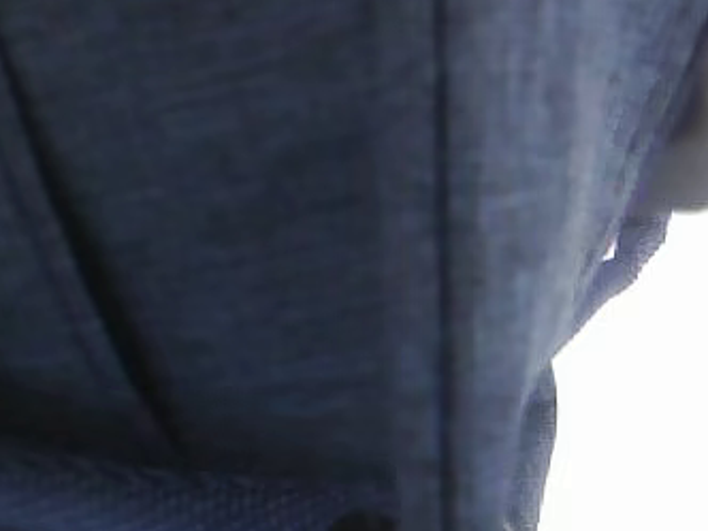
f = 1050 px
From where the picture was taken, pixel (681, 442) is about 0.366 meters away.
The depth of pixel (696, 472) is 0.370 meters.
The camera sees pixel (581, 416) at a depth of 0.356 meters.
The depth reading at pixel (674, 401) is 0.363 meters.
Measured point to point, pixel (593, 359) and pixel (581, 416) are 0.021 meters apart.
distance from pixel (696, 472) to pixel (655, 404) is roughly 0.033 meters
